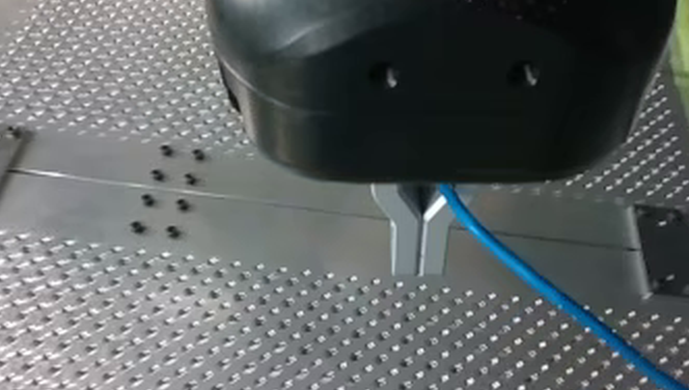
The surface at x=108, y=193 vs the surface at x=181, y=324: is the first one nearer the camera?
A) Yes
B) No
Answer:
B) No
Camera-to-surface at x=206, y=272 range?
A) 1.046 m
B) 0.269 m
C) 0.137 m
D) 0.531 m
Answer:
D) 0.531 m
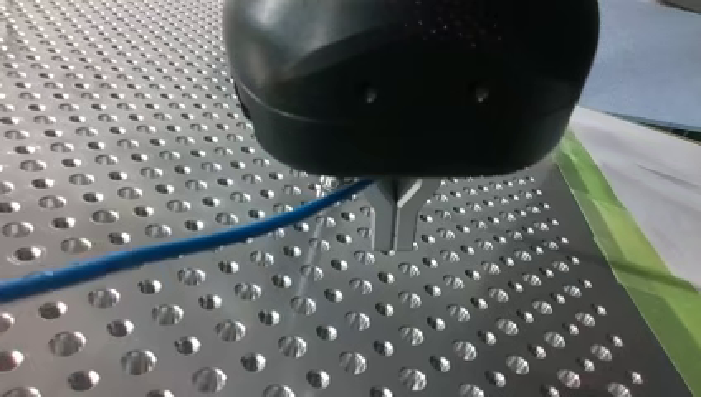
The surface at x=610, y=53 vs the surface at x=630, y=247: is the first one nearer the camera?
A) Yes
B) No
Answer:
B) No
Camera-to-surface at x=438, y=194 range?
A) 0.289 m
B) 0.423 m
Answer:
A) 0.289 m
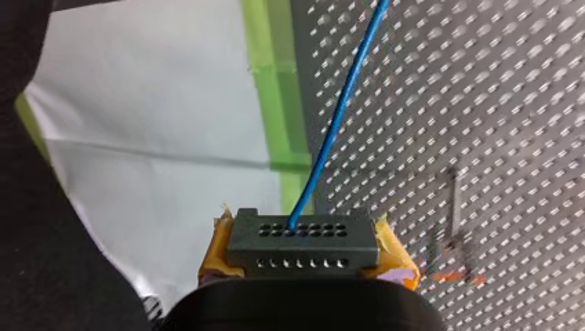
The surface at x=304, y=268 vs the surface at x=100, y=75: is the first one nearer the camera?
A) Yes
B) No
Answer:
A) Yes
Camera-to-surface at x=170, y=291 range?
A) 0.456 m
B) 0.702 m
Answer:
B) 0.702 m
